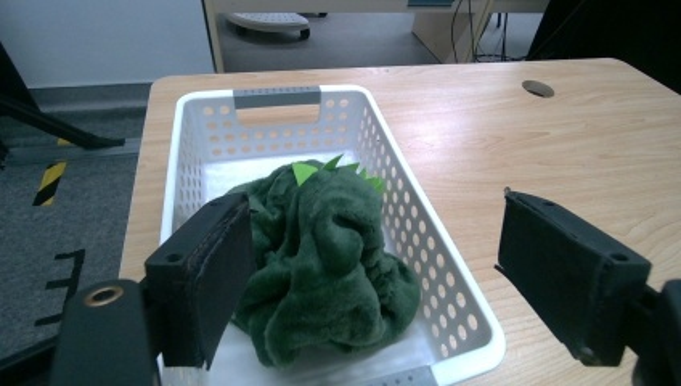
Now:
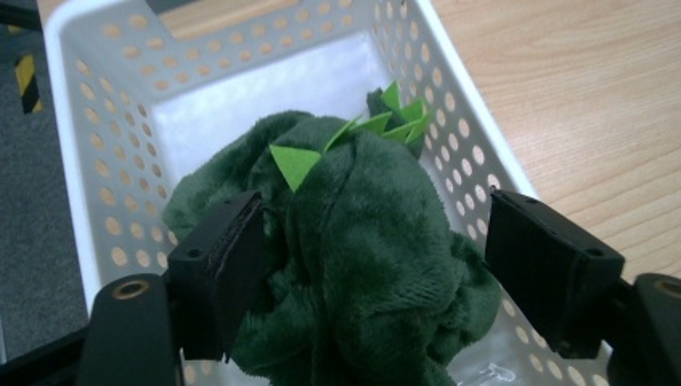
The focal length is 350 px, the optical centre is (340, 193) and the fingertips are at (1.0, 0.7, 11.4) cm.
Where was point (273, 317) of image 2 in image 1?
[261, 271]
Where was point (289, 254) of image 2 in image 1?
[285, 236]
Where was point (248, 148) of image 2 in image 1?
[270, 178]
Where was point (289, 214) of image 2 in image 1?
[294, 199]
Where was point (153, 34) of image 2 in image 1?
[228, 118]
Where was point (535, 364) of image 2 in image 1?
[444, 349]
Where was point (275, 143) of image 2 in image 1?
[294, 163]
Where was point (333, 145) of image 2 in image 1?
[325, 168]
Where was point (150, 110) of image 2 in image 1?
[203, 165]
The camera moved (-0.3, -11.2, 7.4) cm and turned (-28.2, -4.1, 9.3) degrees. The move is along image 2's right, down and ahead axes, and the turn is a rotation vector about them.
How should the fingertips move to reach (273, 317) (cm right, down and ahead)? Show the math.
In image 1: (261, 271)
Lens distortion: small
Corrected for the turn = (261, 271) rotated by (28.2, 4.1, -9.3) degrees = (286, 106)
Disparity in y = 106 - 317 = -211 px
Pixels from centre = 106 - 193 = -87 px
Depth = (focal length * move down - pixels from centre * move ahead) / disparity = (350 * (-11.2) - (-87) * 7.4) / (-211) = (-3920 - (-643.8)) / (-211) = -3276.2 / (-211) = 15.5 cm
Right of the camera = (x - centre x) * depth / focal length = (273 - 340) * 15.5 / 350 = -3.0 cm
Down from the camera = (y - centre y) * depth / focal length = (317 - 193) * 15.5 / 350 = 5.5 cm
Offset = (right, down, depth) - fingertips = (-3.0, 5.5, 15.5) - (1.0, 0.7, 11.4) = (-4.0, 4.8, 4.1) cm
Is that point where the fingertips would close? no
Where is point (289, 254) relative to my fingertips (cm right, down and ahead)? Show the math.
In image 1: (285, 236)
Lens distortion: small
Corrected for the turn = (285, 236) rotated by (28.2, 4.1, -9.3) degrees = (302, 65)
Disparity in y = 65 - 254 = -189 px
Pixels from centre = 65 - 193 = -128 px
Depth = (focal length * move down - pixels from centre * move ahead) / disparity = (350 * (-11.2) - (-128) * 7.4) / (-189) = (-3920 - (-947.2)) / (-189) = -2972.8 / (-189) = 15.7 cm
Right of the camera = (x - centre x) * depth / focal length = (289 - 340) * 15.7 / 350 = -2.3 cm
Down from the camera = (y - centre y) * depth / focal length = (254 - 193) * 15.7 / 350 = 2.7 cm
Offset = (right, down, depth) - fingertips = (-2.3, 2.7, 15.7) - (1.0, 0.7, 11.4) = (-3.3, 2.0, 4.3) cm
Is that point where the fingertips would close? no
